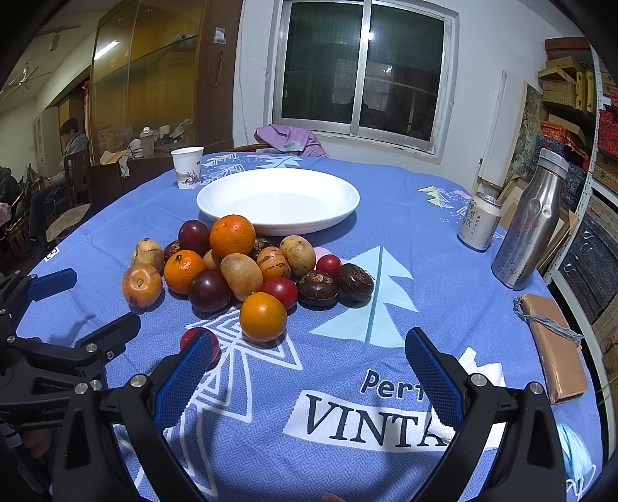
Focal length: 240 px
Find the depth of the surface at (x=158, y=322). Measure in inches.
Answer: I'd say 7.4 in.
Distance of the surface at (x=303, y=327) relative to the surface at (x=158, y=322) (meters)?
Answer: About 0.138 m, straight-line.
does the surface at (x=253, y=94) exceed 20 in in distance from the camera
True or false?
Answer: true
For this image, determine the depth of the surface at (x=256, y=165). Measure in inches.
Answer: About 23.0 in from the camera.
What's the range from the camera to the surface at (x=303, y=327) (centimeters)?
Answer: About 20.5 cm from the camera.
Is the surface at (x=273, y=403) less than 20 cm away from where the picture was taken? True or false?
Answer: true
